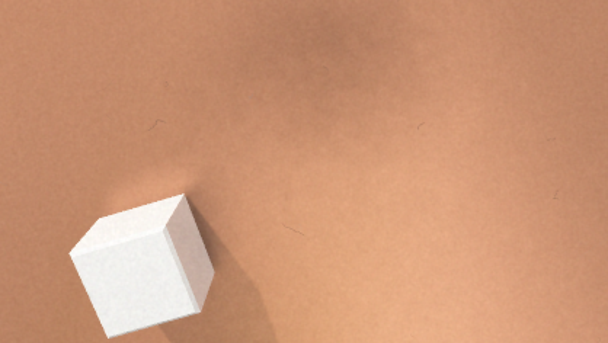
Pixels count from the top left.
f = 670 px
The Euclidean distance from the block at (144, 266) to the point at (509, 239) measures 13.3 centimetres.
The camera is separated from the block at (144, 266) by 22.3 centimetres.
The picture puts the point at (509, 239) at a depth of 25.2 centimetres.
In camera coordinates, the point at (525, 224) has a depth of 25.0 centimetres.
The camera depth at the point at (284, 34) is 23.1 centimetres.
